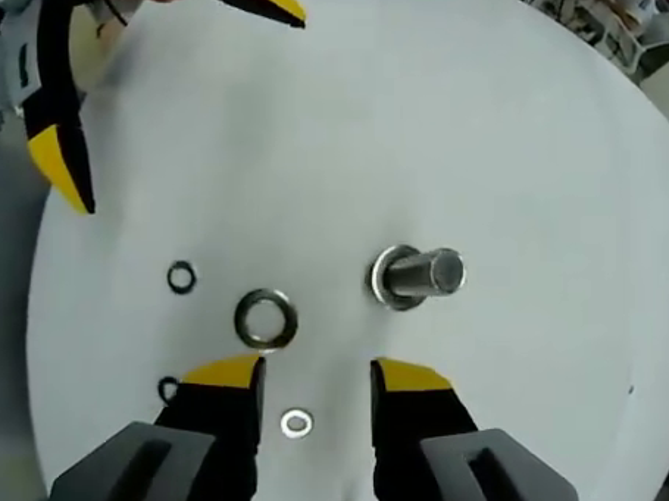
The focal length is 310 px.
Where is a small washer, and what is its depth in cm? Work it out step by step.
Position in the image: (266, 344)
Edges: (234, 321), (297, 321)
Apparent size = 297 - 234 = 63 px
True size ~ 3.5 cm
Depth = focal length * true size / apparent size = 310 * 3.5 / 63 = 17.2 cm
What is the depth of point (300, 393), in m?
0.158
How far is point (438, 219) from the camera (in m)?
0.184
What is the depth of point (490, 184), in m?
0.192
